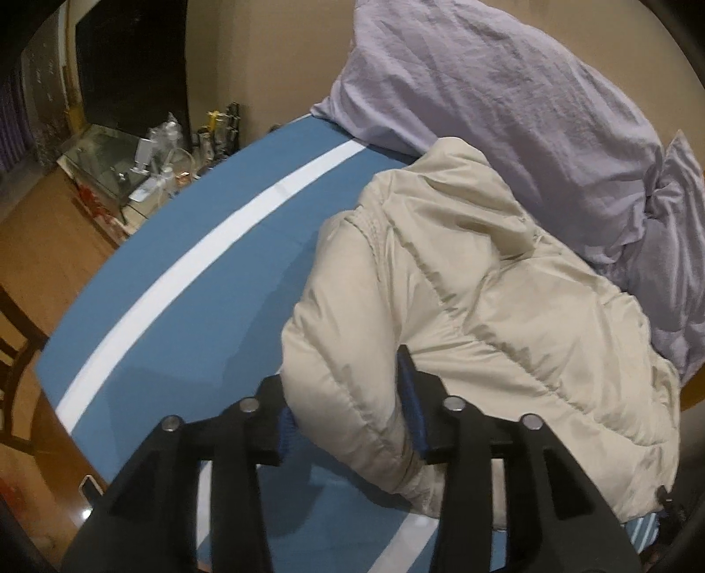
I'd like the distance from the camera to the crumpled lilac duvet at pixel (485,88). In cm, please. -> Roughly 26.1 cm from the viewpoint.
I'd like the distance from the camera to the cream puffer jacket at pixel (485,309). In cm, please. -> Roughly 15.1 cm from the viewpoint.
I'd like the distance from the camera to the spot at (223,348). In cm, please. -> Roughly 17.9 cm from the viewpoint.
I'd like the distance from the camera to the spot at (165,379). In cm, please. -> Roughly 15.7 cm from the viewpoint.
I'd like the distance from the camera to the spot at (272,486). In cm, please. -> Roughly 13.7 cm from the viewpoint.
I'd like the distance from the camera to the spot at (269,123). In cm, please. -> Roughly 65.0 cm from the viewpoint.
